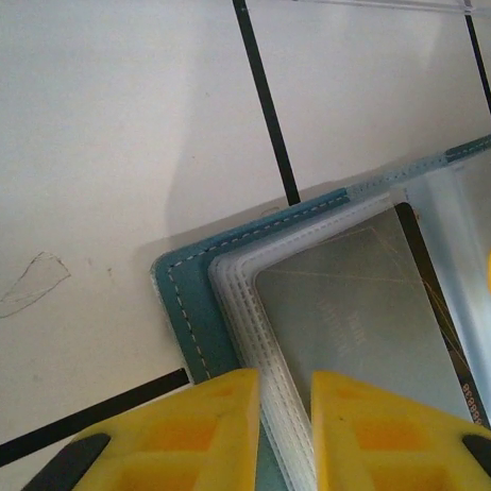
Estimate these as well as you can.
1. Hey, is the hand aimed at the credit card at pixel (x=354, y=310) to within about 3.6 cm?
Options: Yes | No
Yes
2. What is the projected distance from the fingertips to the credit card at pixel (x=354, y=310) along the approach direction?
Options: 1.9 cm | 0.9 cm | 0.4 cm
1.9 cm
